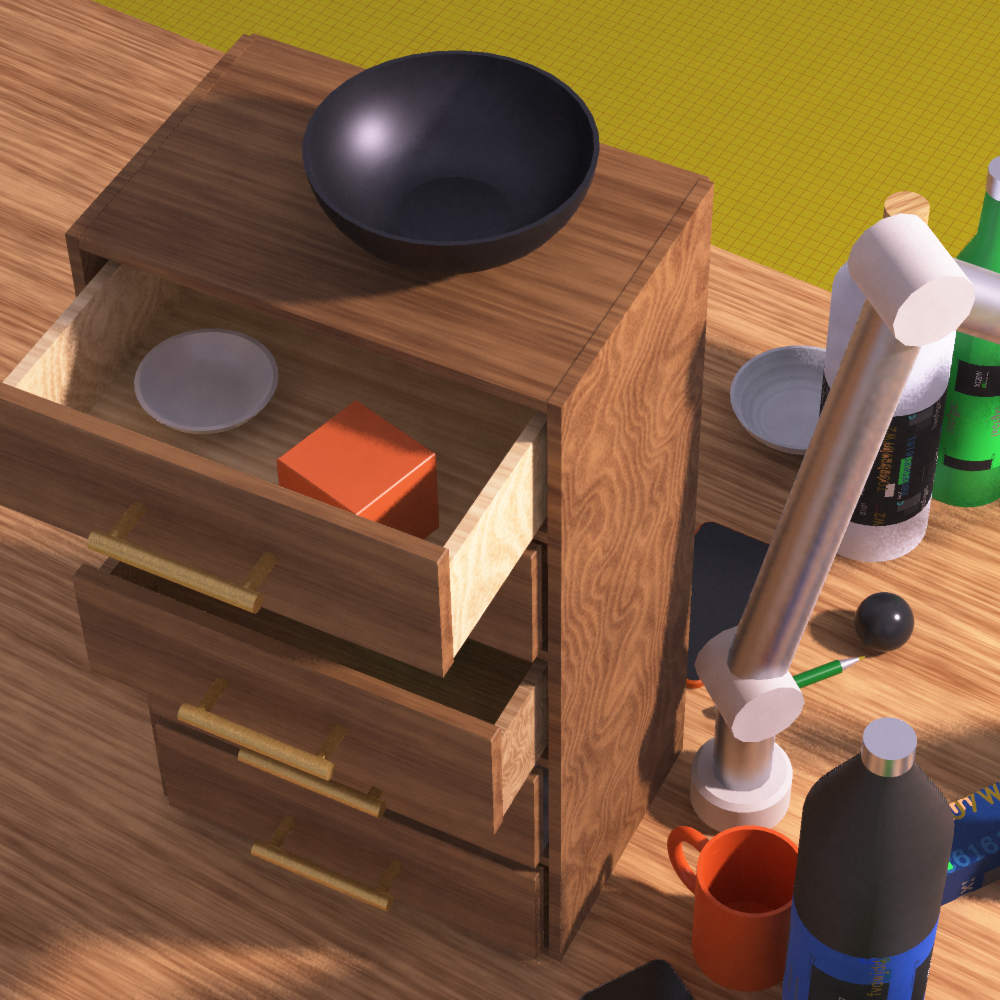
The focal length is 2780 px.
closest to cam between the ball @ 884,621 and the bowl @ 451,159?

bowl

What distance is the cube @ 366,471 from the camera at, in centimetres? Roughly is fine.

146

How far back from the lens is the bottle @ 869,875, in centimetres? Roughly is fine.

158

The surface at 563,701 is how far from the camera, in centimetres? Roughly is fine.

162

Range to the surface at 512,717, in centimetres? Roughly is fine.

159

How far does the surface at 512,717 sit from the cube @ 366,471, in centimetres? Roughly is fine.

21

